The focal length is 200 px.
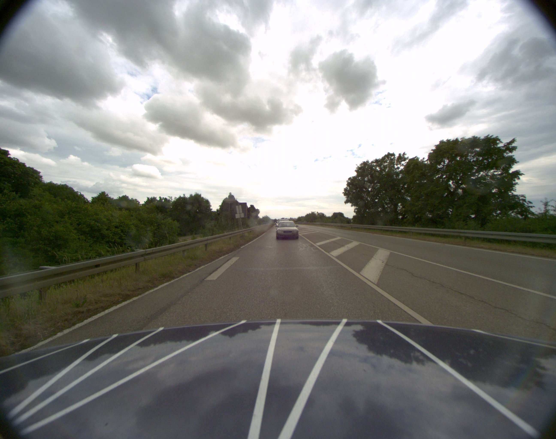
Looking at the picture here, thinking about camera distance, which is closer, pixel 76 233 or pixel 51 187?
pixel 76 233

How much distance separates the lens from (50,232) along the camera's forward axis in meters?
11.0

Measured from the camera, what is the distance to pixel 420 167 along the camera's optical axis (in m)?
18.4

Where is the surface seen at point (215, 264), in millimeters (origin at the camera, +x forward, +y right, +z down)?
(7497, -2447, 1657)

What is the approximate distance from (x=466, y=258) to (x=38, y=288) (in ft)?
38.5

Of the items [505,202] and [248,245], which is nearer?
[248,245]

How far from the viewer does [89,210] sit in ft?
46.9

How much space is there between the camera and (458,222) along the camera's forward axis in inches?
622

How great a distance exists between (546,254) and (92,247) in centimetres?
2337

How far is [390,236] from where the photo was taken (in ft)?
52.1

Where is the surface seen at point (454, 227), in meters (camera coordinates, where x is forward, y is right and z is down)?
(15.15, 13.58, 0.48)

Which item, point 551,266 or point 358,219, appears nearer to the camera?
point 551,266

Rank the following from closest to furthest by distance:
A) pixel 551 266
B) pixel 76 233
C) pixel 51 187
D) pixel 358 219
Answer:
pixel 551 266, pixel 76 233, pixel 358 219, pixel 51 187

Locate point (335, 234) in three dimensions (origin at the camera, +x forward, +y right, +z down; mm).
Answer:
(19509, 5666, 1302)

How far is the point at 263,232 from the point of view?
23.6m

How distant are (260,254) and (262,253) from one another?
30 centimetres

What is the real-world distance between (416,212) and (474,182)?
471 centimetres

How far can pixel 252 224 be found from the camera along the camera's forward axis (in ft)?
105

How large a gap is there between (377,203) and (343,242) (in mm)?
15315

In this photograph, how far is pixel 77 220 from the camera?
533 inches

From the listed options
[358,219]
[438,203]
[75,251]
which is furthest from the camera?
[358,219]

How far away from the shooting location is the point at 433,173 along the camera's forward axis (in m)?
18.8

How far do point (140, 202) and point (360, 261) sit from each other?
6054 centimetres
